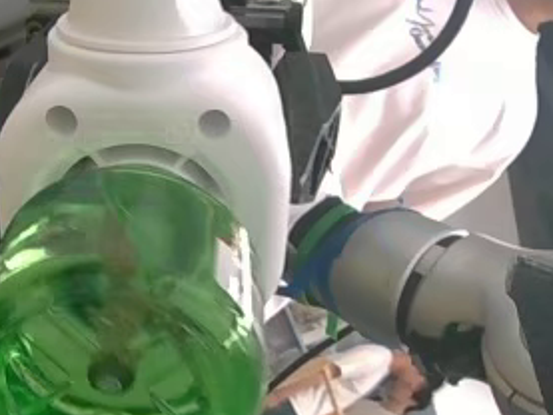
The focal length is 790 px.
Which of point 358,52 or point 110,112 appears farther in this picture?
point 358,52

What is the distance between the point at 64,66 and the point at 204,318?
0.052m

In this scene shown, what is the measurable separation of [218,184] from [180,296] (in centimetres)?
3.7

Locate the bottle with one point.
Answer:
(120,340)

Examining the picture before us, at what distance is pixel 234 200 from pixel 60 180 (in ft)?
0.099

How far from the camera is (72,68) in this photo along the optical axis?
4.90 inches

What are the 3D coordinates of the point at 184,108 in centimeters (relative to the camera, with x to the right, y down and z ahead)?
(-1.5, -1.6, 12.5)

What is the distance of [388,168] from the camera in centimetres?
91.1

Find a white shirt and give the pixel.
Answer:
(418, 40)

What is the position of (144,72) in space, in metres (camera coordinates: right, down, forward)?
(-0.022, -0.022, 0.126)

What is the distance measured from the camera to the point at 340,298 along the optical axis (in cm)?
39.3

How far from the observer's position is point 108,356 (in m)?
0.100

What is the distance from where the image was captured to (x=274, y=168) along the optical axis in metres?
0.134

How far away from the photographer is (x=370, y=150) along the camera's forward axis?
89.8 cm

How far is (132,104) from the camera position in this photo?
4.95 inches

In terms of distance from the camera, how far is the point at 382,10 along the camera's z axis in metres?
0.896

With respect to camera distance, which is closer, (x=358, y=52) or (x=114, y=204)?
(x=114, y=204)
